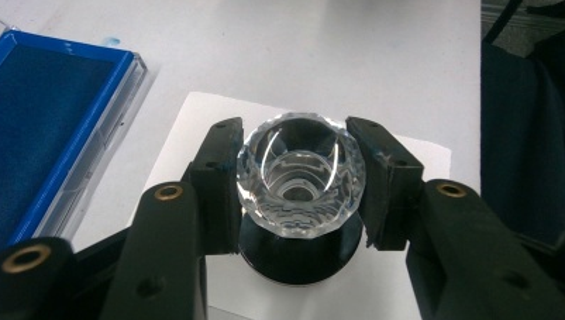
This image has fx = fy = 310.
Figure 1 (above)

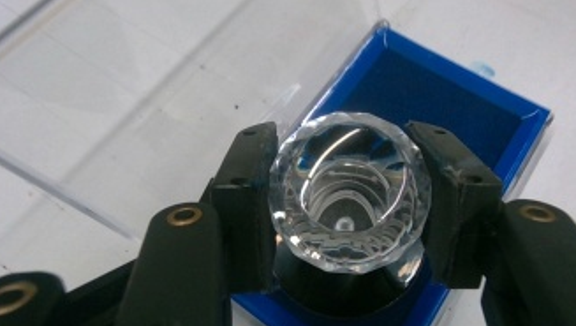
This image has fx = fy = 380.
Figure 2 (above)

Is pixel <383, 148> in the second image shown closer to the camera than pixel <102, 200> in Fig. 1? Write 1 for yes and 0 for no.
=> 1
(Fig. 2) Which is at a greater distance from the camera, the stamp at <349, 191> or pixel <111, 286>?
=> the stamp at <349, 191>
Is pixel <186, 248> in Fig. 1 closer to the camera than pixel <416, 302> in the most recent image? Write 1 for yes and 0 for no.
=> 1
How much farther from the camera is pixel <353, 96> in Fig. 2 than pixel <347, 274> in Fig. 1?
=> 26 mm
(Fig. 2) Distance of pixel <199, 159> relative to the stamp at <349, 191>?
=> 94 mm
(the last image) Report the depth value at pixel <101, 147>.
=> 182 mm
